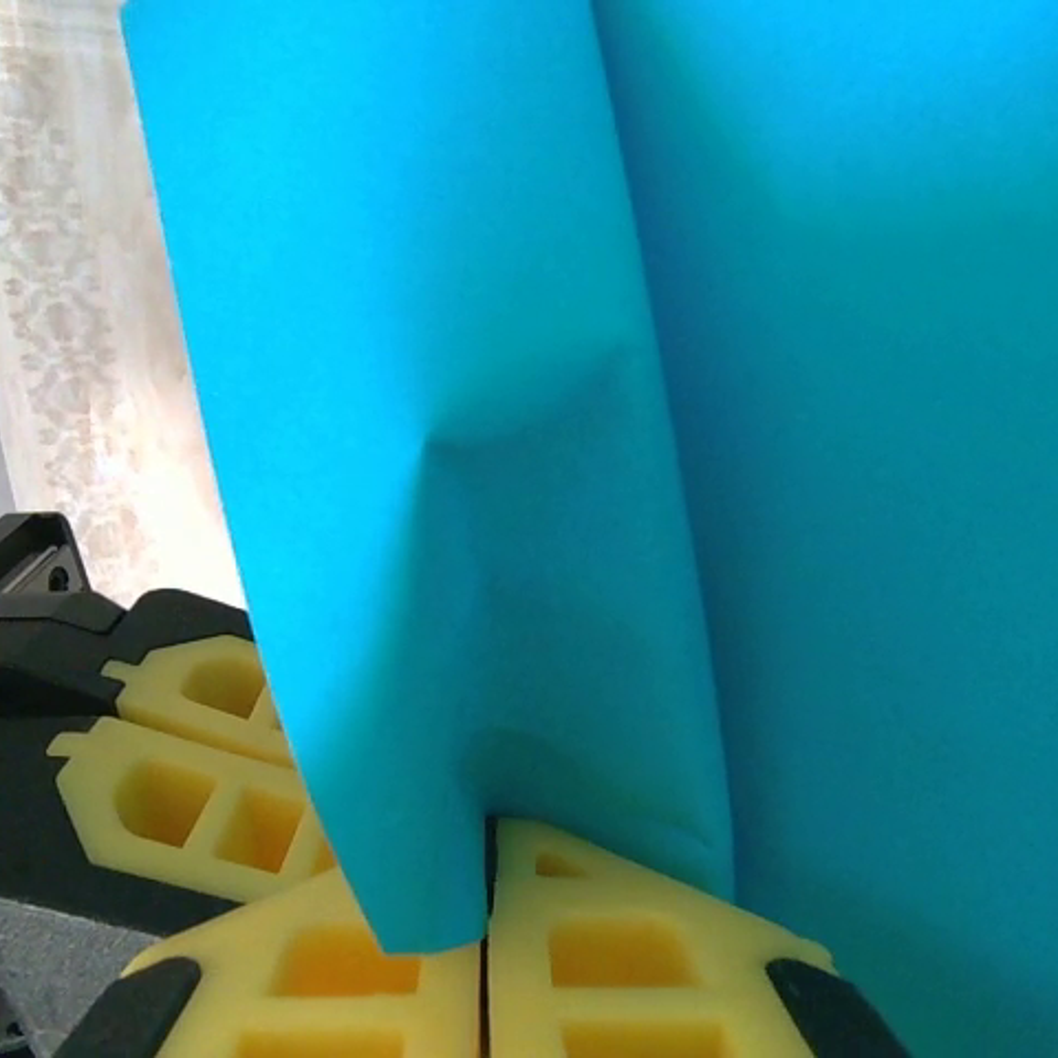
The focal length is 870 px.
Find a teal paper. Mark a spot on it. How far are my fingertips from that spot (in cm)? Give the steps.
Where the fingertips would meet: pixel (488, 866), depth ≈ 9.3 cm
Teal paper: pixel (391, 177), depth ≈ 6.2 cm
Forward = object depth - fingertip depth = 6.2 - 9.3 = -3.1 cm
Right of the fingertips ≈ -0.7 cm
Down from the fingertips ≈ -6.1 cm
Straight-line distance = √(forward² + right² + down²) = √((-3.1)² + (-0.7)² + (-6.1)²) = 6.9 cm
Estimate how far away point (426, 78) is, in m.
0.062
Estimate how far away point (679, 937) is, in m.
0.067
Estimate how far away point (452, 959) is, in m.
0.064
